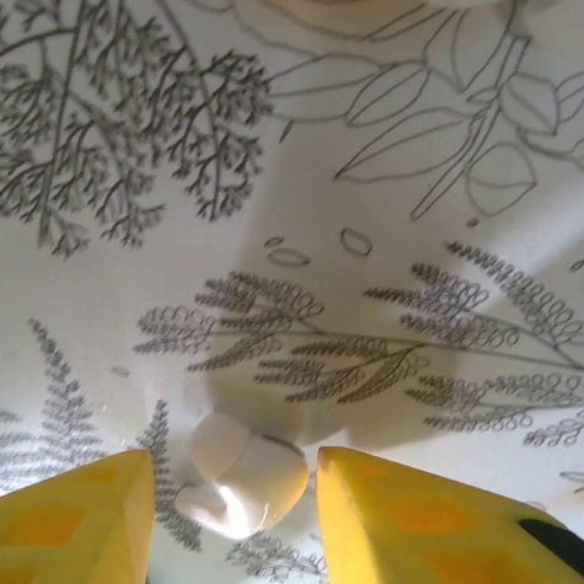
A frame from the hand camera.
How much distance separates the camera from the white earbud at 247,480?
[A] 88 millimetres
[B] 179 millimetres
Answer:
A
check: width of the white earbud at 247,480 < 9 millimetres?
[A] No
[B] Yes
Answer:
A
